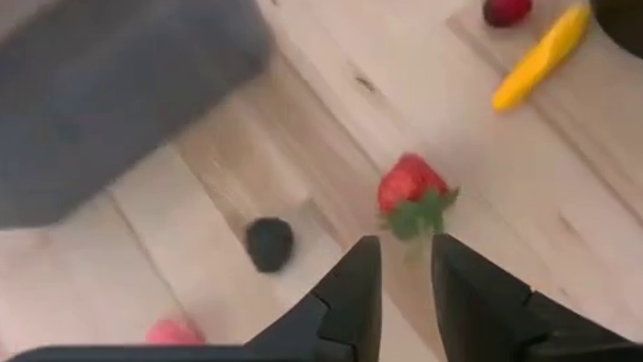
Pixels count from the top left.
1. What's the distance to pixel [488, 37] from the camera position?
21.7 cm.
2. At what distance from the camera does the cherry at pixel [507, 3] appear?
20.6 cm.
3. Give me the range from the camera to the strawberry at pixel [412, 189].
18.9 cm.
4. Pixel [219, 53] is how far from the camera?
21.0 cm.
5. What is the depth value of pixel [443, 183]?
19.6 cm.
